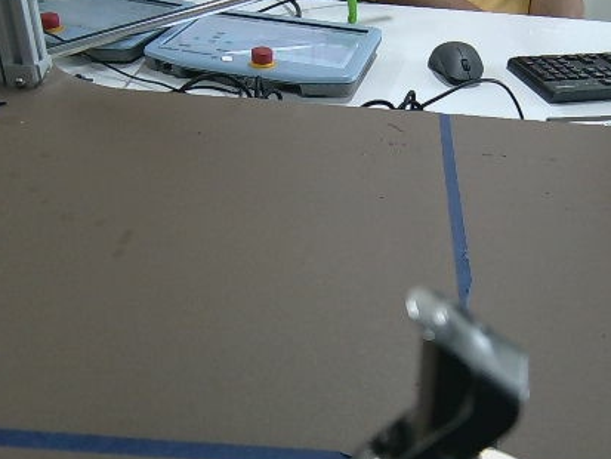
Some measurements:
<question>How far off is point (39, 348) from whoever took this picture, in cm?</question>
<answer>approx. 38.1 centimetres</answer>
<question>Estimate the distance from the camera to point (28, 292). Measure in cm.</question>
<answer>approx. 41.9 centimetres</answer>
<question>Relative to the camera, is point (33, 191) nearer than point (61, 265)?</question>
<answer>no</answer>
<question>Given 18 centimetres, is point (379, 325) nearer the camera than that?</question>
<answer>no</answer>
<question>How far away from the viewer does point (93, 252) sit, in cm?</question>
<answer>approx. 45.4 centimetres</answer>
